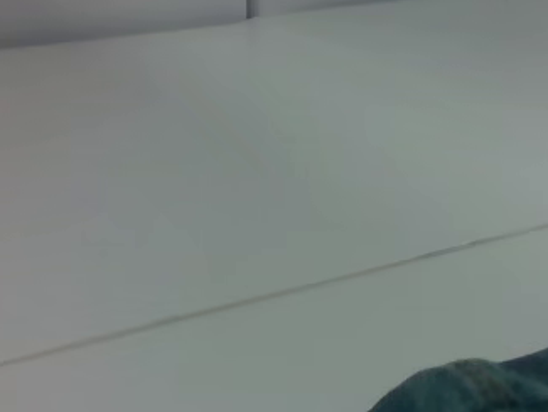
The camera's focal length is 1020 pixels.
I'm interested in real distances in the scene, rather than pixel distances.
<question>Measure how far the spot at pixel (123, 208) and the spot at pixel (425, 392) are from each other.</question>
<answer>approx. 28.2 cm</answer>
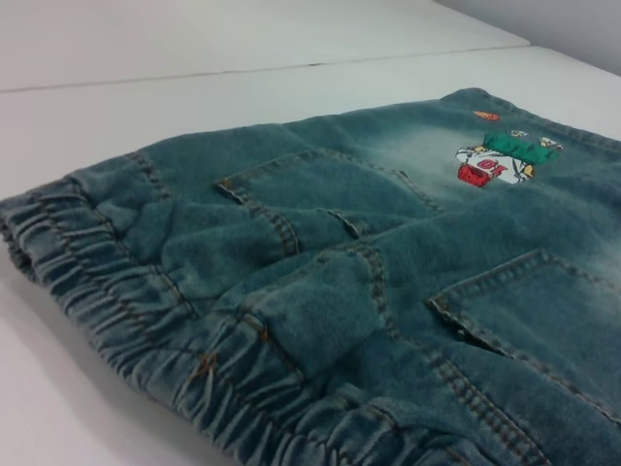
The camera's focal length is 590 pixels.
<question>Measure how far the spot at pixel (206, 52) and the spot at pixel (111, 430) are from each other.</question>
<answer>approx. 44.2 cm</answer>
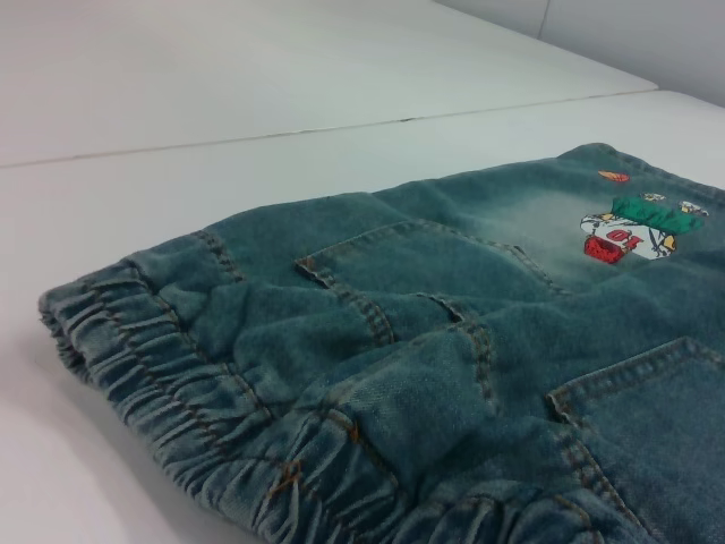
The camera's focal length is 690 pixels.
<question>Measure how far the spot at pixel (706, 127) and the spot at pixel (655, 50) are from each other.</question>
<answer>approx. 23.6 cm</answer>
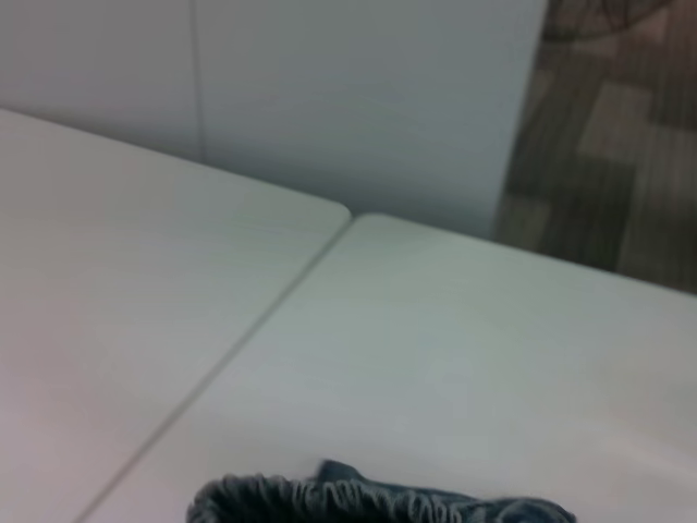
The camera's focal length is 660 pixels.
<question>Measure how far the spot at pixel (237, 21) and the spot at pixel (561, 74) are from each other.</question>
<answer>approx. 227.6 cm</answer>
